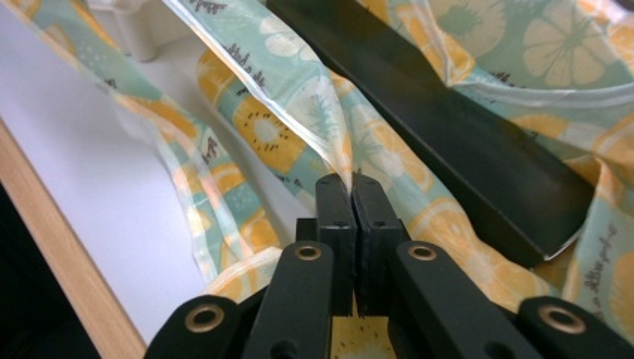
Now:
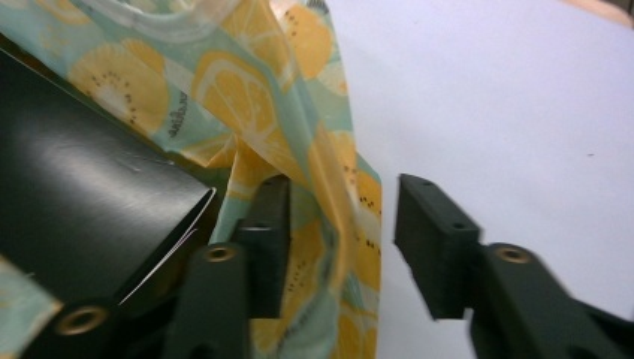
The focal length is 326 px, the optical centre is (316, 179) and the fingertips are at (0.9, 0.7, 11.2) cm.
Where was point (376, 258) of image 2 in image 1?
out of view
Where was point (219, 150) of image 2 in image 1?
[574, 158]
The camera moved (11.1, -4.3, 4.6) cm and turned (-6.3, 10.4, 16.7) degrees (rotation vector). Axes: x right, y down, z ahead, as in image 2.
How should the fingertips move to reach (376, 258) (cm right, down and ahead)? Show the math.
In image 1: out of view, so can't triangulate
Estimated depth ≈ 11.9 cm
Right of the camera = (x - centre x) · depth / focal length = (376 - 316) · 11.9 / 326 = 2.2 cm
Down from the camera = (y - centre y) · depth / focal length = (258 - 179) · 11.9 / 326 = 2.9 cm
From the fingertips = (right, down, depth) - fingertips = (2.2, 2.9, 11.9) - (0.9, 0.7, 11.2) = (1.3, 2.2, 0.7) cm
Between the fingers? no
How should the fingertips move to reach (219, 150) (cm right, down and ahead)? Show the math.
In image 1: (574, 158)
Lens distortion: small
With the camera's turn undone = (574, 158) rotated by (6.3, -10.4, -16.7) degrees = (475, 67)
Parallax in x = 475 - 219 = 256 px
Pixels from centre = 475 - 316 = 159 px
Depth = (focal length · move right - pixels from centre · move ahead) / parallax = (326 · 11.1 - 159 · 4.6) / 256 = (3618.6 - 731.4) / 256 = 2887.2 / 256 = 11.3 cm
Right of the camera = (x - centre x) · depth / focal length = (219 - 316) · 11.3 / 326 = -3.4 cm
Down from the camera = (y - centre y) · depth / focal length = (150 - 179) · 11.3 / 326 = -1.0 cm
From the fingertips = (right, down, depth) - fingertips = (-3.4, -1.0, 11.3) - (0.9, 0.7, 11.2) = (-4.3, -1.7, 0.1) cm
Between the fingers? maybe
